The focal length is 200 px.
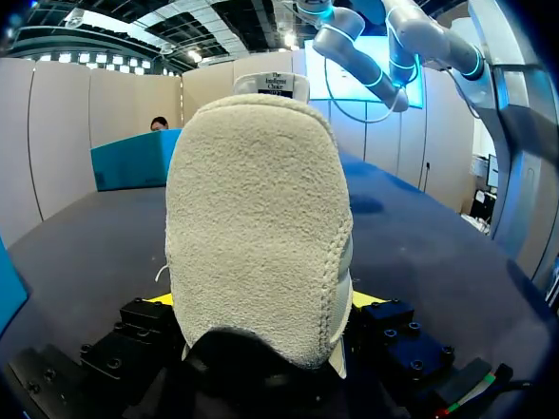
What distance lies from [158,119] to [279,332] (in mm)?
2322

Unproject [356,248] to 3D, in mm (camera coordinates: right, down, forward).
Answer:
(83, 42, 204)

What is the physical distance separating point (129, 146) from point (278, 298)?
0.54 metres

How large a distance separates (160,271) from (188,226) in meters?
0.14

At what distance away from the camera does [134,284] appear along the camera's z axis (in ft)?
0.45

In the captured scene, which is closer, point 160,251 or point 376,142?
point 160,251

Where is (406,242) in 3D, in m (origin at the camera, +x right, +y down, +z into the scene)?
(0.156, 0.039, 0.209)

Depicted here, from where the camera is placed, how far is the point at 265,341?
0.169ft

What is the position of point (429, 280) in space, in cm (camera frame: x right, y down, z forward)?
(14.5, 6.7, 14.4)

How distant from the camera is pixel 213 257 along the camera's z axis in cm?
5.3

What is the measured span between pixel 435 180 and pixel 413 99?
126.6cm

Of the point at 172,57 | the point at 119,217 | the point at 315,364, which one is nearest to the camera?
the point at 315,364

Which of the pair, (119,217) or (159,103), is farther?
(159,103)

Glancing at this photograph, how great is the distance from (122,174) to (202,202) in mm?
559

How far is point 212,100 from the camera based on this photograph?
7.456ft

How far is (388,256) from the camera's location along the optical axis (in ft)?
0.61

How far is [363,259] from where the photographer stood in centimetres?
18.4

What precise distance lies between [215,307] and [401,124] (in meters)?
2.42

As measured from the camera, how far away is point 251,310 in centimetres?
5.2

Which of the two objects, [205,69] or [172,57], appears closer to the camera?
[205,69]

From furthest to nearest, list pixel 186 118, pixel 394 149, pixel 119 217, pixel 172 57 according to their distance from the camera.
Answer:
1. pixel 172 57
2. pixel 186 118
3. pixel 394 149
4. pixel 119 217

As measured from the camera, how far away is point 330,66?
4.702 ft

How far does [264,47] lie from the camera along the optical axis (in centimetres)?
406.4
